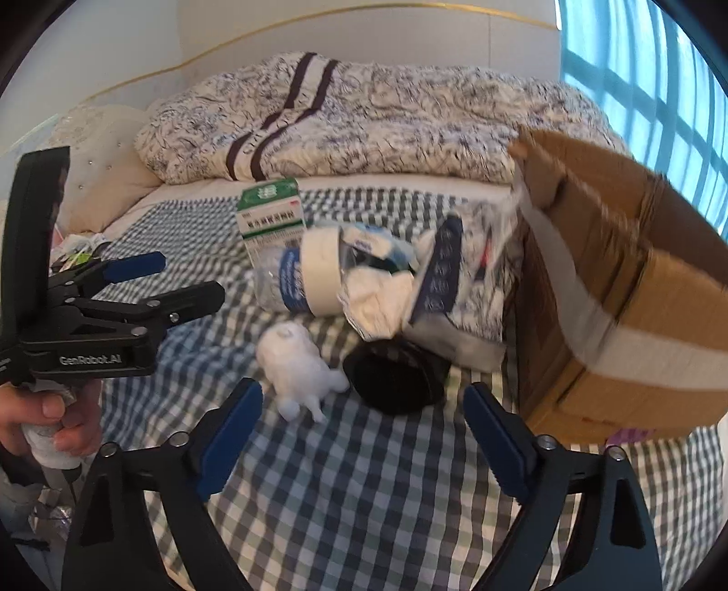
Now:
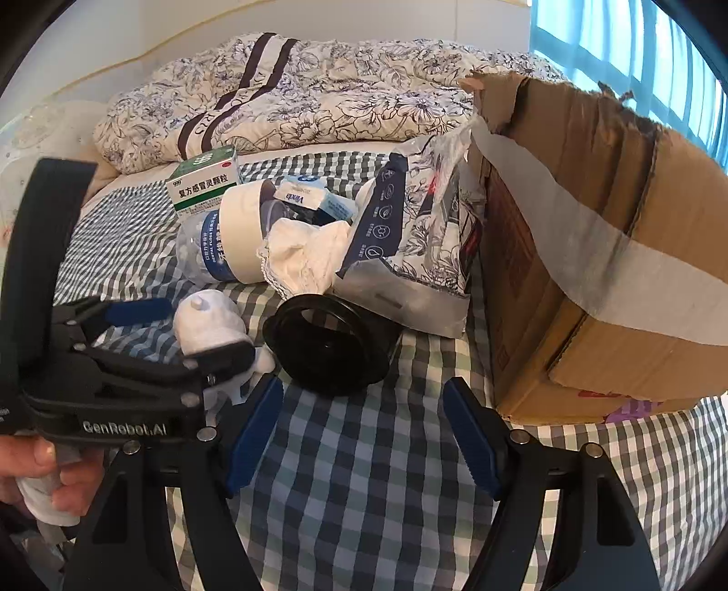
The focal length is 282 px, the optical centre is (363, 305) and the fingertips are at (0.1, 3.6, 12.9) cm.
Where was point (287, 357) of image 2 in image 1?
[361, 383]
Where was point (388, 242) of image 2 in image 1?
[447, 297]
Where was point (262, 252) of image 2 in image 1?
[343, 297]
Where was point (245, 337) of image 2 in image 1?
[323, 362]
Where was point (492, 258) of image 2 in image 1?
[525, 309]
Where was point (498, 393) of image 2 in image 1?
[522, 416]
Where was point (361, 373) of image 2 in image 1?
[423, 400]
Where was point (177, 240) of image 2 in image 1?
[249, 268]
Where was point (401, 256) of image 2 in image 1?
[460, 313]
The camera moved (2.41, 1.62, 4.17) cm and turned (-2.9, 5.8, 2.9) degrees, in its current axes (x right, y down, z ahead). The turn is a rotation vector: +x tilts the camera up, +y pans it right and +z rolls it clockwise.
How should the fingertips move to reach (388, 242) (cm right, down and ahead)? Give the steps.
Match in image 1: (447, 297)
Lens distortion: small
With the camera's turn undone = (447, 297) rotated by (2.9, -5.8, -2.9) degrees = (416, 280)
Shift in y = 280 - 242 = 38 px
Pixels from centre = 280 - 305 = -25 px
Depth = (focal length * move down - pixels from centre * move ahead) / shift = (282 * 1.62 - (-25) * 4.17) / 38 = (456.84 - (-104.25)) / 38 = 561.09 / 38 = 14.8 cm
Right of the camera = (x - centre x) * depth / focal length = (388 - 363) * 14.8 / 282 = 1.3 cm
Down from the camera = (y - centre y) * depth / focal length = (242 - 305) * 14.8 / 282 = -3.3 cm
Offset = (right, down, depth) - fingertips = (1.3, -3.3, 14.8) - (0.1, 3.6, 12.9) = (1.2, -6.9, 1.9) cm
Would closing now pinch that exact spot? no
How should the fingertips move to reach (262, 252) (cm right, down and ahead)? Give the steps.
Match in image 1: (343, 297)
Lens distortion: too large to triangulate
Estimated depth ~ 15.6 cm
Right of the camera ~ -5.9 cm
Down from the camera ~ -3.1 cm
Offset = (right, down, depth) - fingertips = (-5.9, -3.1, 15.6) - (0.1, 3.6, 12.9) = (-6.0, -6.7, 2.7) cm
Would closing now pinch that exact spot? no
